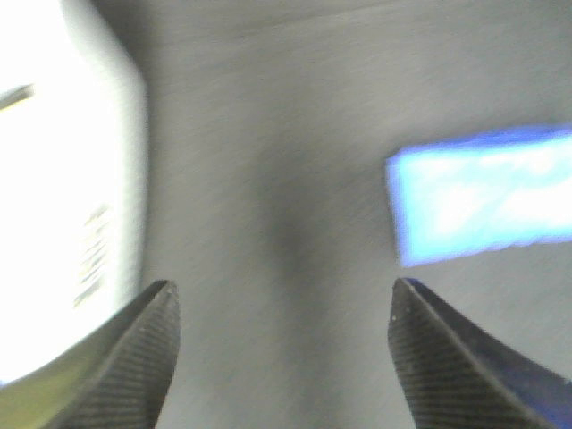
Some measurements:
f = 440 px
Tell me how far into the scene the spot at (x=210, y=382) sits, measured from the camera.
~40.3 cm.

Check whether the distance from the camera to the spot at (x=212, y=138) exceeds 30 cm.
Yes.

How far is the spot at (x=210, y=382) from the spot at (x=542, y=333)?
~30.2 cm.

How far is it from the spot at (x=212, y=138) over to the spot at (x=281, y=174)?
~7.6 cm.

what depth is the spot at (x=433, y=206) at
~40.3 cm.

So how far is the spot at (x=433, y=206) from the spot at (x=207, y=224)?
~21.0 cm.

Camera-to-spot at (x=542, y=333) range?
~40.0 cm.

